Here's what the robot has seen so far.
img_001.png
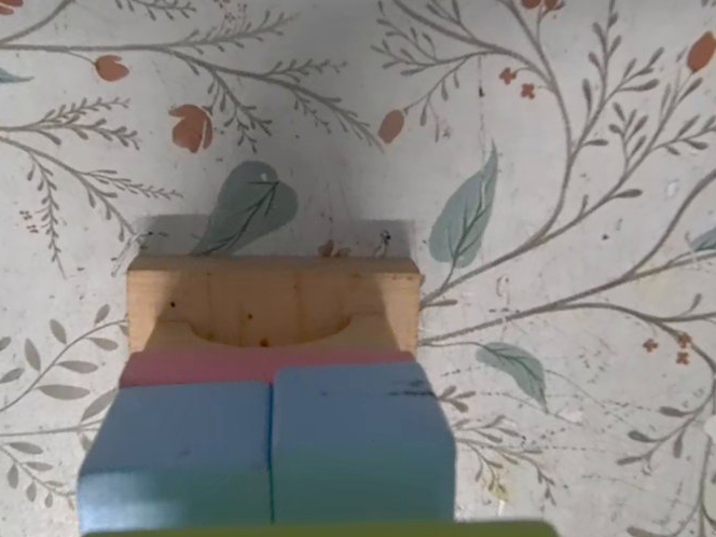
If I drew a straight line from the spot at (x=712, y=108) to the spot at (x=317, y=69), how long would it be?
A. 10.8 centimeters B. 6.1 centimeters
A.
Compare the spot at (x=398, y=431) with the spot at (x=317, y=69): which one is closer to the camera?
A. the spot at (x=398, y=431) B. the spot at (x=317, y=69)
A.
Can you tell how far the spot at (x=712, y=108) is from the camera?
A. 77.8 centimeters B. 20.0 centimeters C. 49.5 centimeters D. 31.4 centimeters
B.
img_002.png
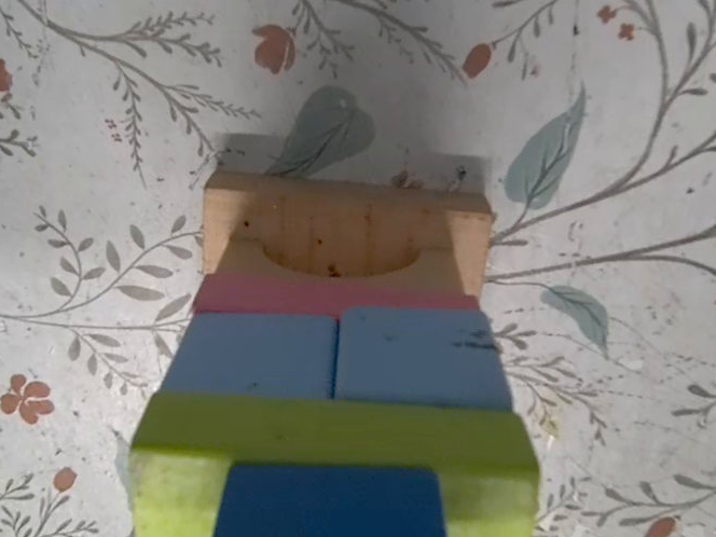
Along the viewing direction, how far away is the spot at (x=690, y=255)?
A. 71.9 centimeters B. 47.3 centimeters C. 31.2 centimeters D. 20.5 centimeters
D.
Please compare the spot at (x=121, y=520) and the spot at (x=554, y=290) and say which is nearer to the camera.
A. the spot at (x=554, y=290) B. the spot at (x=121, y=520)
A.
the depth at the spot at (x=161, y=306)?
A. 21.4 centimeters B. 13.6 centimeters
A.
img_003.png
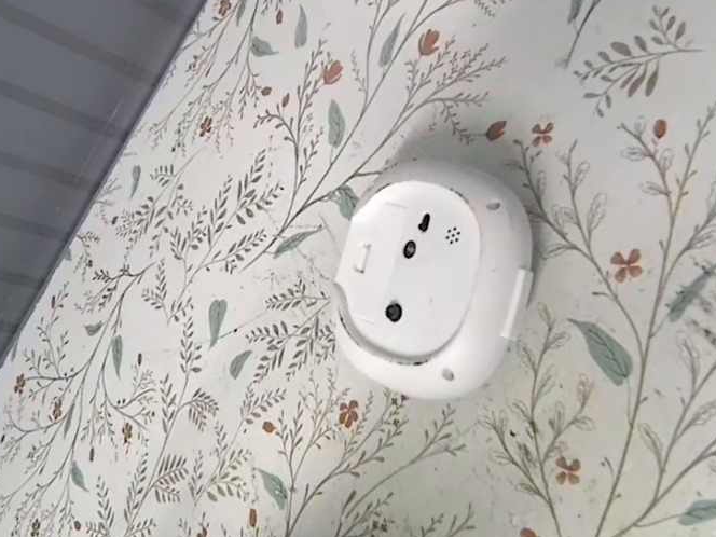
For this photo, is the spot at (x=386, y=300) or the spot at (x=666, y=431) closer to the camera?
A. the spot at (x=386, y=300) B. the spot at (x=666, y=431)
B.
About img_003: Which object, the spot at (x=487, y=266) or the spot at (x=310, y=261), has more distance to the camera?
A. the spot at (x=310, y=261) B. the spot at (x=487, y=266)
A.
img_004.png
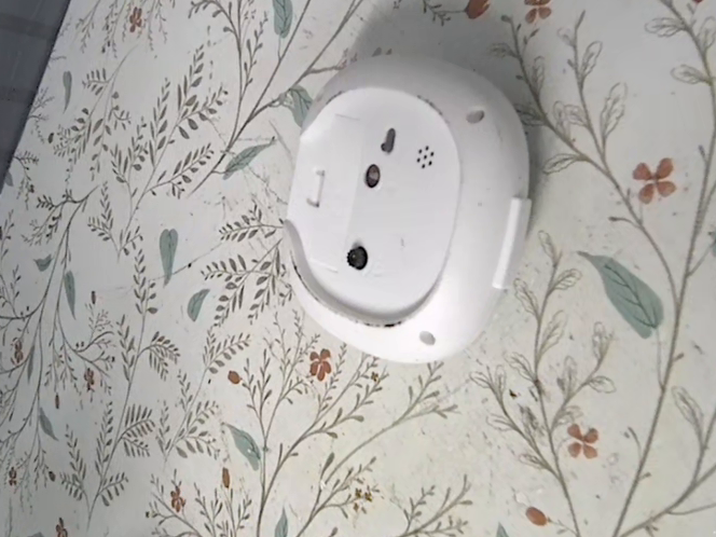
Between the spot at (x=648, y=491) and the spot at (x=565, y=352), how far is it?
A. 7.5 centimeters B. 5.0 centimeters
B.
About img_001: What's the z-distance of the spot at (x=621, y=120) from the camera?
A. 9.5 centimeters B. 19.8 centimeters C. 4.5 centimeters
B.
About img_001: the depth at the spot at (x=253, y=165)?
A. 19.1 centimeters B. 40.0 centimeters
A.
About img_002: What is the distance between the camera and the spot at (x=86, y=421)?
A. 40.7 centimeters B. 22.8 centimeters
B.
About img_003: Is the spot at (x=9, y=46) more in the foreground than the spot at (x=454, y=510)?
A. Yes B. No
B.
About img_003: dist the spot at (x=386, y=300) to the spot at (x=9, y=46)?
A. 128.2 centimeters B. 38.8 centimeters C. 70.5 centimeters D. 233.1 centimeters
B.
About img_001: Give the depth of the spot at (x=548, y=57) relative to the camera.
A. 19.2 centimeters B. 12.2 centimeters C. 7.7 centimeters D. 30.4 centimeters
A.
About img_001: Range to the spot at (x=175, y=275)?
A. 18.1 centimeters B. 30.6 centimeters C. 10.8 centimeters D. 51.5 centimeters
A.
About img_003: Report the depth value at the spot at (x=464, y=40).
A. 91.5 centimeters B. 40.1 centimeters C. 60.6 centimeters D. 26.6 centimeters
B.
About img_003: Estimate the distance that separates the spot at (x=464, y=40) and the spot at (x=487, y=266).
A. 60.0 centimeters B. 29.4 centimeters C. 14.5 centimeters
C.
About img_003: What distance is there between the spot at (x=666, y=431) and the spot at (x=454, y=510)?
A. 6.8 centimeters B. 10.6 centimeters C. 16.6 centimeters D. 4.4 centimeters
B.
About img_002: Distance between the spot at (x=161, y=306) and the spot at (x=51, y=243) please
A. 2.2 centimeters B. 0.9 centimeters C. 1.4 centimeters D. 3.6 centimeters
D.
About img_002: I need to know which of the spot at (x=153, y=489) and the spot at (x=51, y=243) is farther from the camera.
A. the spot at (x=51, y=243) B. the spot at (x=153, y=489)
A.
